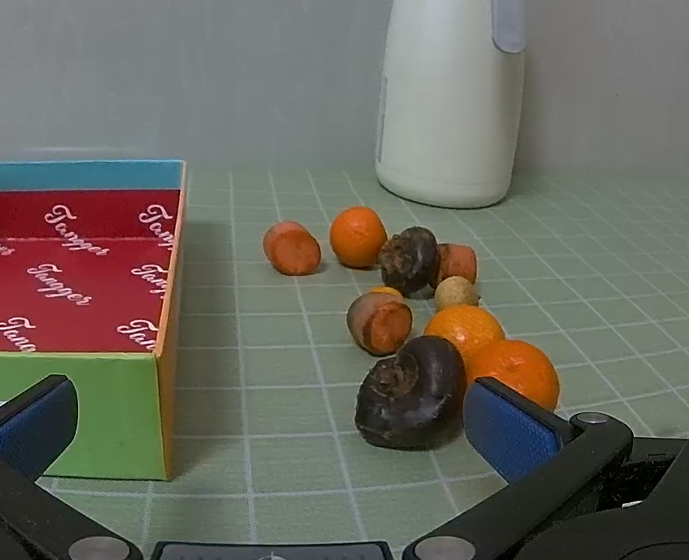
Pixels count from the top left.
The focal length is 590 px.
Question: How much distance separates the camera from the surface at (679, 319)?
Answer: 34.9 cm

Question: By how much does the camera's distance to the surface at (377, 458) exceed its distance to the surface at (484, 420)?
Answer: 10.3 cm

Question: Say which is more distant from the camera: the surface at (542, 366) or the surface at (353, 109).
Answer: The surface at (353, 109)

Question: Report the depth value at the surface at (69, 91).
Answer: 52.5 cm

